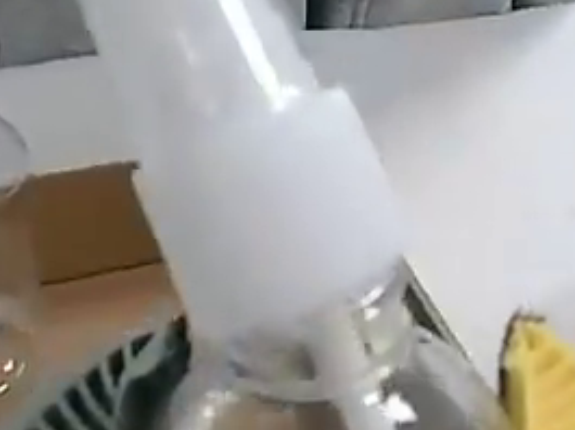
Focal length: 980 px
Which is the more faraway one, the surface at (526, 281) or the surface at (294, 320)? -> the surface at (526, 281)
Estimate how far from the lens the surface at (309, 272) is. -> 12.1 cm
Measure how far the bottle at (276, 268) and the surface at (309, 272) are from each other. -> 0.4 cm
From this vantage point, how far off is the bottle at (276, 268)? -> 12.1 cm
